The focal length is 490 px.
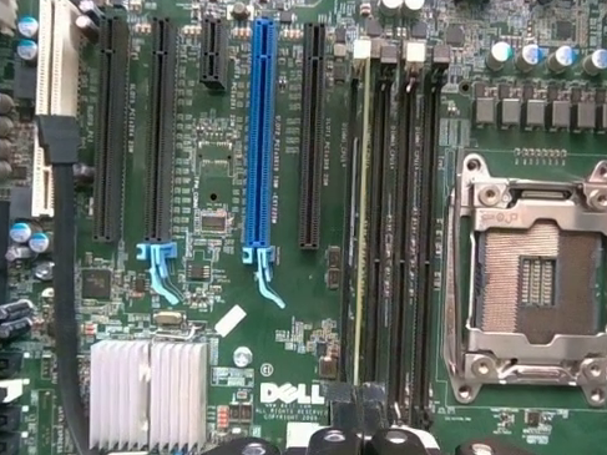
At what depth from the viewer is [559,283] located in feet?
0.64

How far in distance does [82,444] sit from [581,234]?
0.718 ft

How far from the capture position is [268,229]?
199 mm

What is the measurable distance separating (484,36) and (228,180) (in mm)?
122

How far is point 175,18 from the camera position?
206 millimetres

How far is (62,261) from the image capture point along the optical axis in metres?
0.20

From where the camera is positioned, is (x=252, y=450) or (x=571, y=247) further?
(x=571, y=247)

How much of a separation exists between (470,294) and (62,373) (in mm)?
168

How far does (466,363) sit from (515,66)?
12.4 centimetres

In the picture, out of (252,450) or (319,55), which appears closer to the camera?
(252,450)

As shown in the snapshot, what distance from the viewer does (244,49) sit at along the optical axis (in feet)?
0.67

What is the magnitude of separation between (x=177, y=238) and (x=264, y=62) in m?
0.08

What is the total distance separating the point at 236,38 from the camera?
20.5cm

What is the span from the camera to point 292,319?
0.20 meters

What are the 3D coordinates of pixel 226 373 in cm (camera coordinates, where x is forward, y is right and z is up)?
(20.4, -3.2, -6.0)

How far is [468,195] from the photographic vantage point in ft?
0.65

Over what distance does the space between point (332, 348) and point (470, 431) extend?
6.8 centimetres

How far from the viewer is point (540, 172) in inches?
7.85

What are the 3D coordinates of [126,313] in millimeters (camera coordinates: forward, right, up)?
(206, -73, -36)

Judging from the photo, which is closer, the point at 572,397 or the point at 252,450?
the point at 252,450

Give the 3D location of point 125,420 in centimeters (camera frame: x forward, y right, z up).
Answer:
(19.5, -7.0, -7.6)
